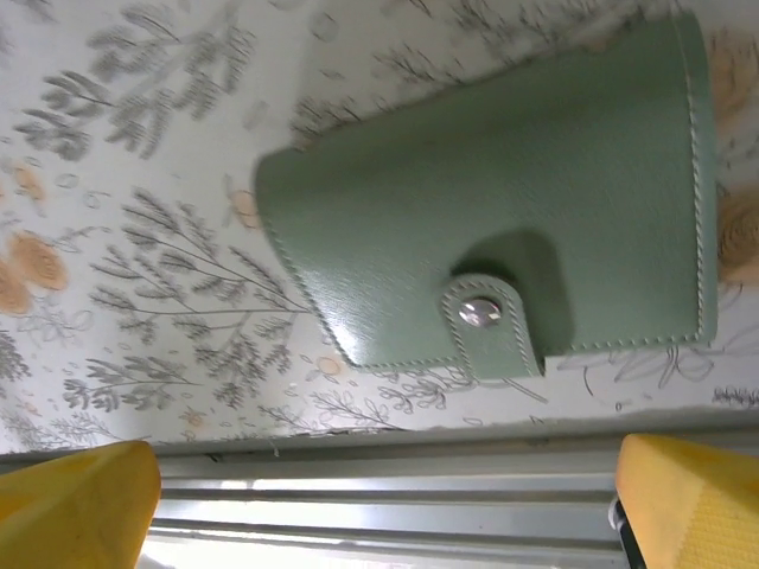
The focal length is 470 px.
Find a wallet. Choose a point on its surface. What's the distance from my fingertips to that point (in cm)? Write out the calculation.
Where the fingertips would meet: pixel (388, 460), depth ≈ 9.3 cm
Wallet: pixel (506, 222), depth ≈ 10.6 cm
Forward = object depth − fingertip depth = 10.6 − 9.3 = 1.3 cm
Right of the fingertips ≈ 2.7 cm
Down from the fingertips ≈ -5.0 cm
Straight-line distance = √(forward² + right² + down²) = √(1.3² + 2.7² + (-5.0)²) = 5.8 cm
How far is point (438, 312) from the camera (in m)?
0.126
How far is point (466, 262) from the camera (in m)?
0.114
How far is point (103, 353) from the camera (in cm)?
22.5
